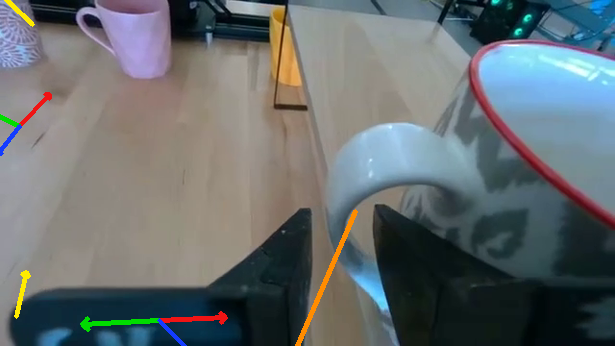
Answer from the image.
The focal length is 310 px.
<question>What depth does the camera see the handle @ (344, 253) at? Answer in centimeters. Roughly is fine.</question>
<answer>10</answer>
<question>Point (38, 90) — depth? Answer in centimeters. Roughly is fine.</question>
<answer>41</answer>
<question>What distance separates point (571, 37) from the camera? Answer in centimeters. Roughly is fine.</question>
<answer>261</answer>
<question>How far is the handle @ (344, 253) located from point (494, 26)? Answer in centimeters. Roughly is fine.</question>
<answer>344</answer>
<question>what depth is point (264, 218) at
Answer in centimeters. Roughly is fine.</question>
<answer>34</answer>
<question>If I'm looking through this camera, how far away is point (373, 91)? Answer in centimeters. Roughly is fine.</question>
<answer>26</answer>
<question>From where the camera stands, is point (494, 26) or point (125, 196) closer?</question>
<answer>point (125, 196)</answer>
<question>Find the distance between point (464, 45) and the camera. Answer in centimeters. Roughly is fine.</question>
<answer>276</answer>
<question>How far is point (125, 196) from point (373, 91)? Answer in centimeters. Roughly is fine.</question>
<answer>27</answer>
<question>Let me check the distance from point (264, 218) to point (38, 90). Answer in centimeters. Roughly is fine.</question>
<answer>36</answer>
